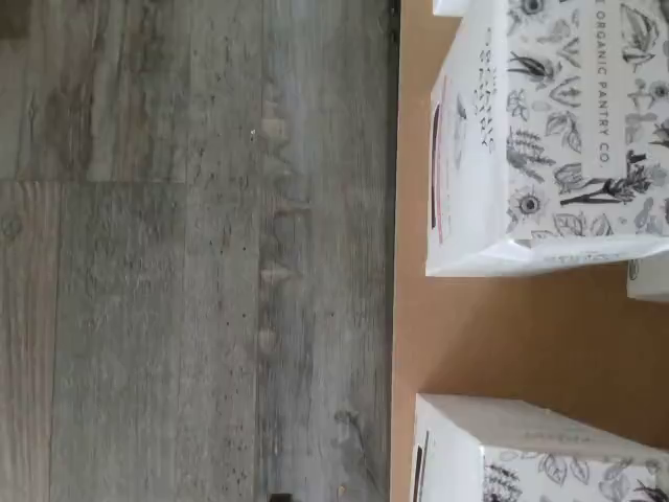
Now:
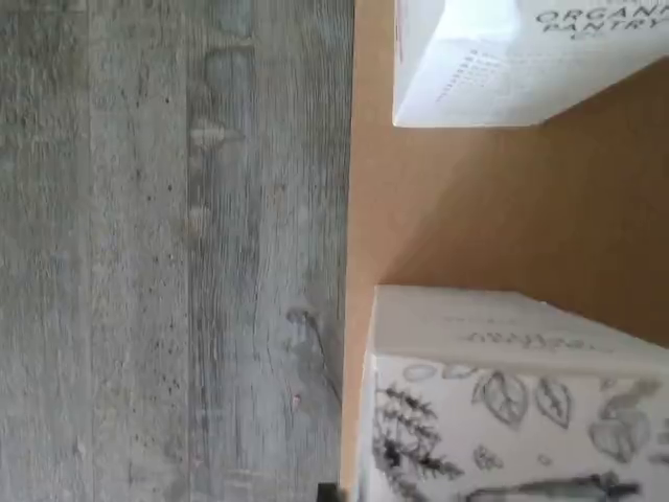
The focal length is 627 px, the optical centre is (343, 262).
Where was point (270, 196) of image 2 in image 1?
[321, 321]
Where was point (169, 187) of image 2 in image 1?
[243, 315]
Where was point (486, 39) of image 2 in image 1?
[513, 260]
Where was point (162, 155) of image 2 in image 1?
[239, 290]
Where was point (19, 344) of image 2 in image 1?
[116, 444]
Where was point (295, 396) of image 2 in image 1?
[340, 486]
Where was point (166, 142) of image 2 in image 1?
[242, 280]
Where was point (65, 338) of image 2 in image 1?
[154, 438]
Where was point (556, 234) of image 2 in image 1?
[547, 356]
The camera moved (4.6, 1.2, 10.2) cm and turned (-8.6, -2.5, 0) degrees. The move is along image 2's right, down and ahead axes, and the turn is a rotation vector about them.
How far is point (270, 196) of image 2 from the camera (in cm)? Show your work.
Same point in image 1: (321, 321)
Lens distortion: small
Without the rotation = (321, 321) rotated by (8.6, 2.5, 0) degrees = (348, 227)
Shift in x = 348 − 270 = 78 px
Pixels from centre = 348 − 343 = 5 px
Depth = (focal length × move right − pixels from centre × move ahead) / shift = (627 × 4.6 − 5 × 10.2) / 78 = (2884.2 − 51) / 78 = 2833.2 / 78 = 36.3 cm
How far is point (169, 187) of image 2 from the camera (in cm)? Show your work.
Same point in image 1: (243, 315)
Lens distortion: small
Without the rotation = (243, 315) rotated by (8.6, 2.5, 0) degrees = (271, 221)
Shift in x = 271 − 169 = 102 px
Pixels from centre = 271 − 343 = -72 px
Depth = (focal length × move right − pixels from centre × move ahead) / shift = (627 × 4.6 − (-72) × 10.2) / 102 = (2884.2 − (-734.4)) / 102 = 3618.6 / 102 = 35.5 cm
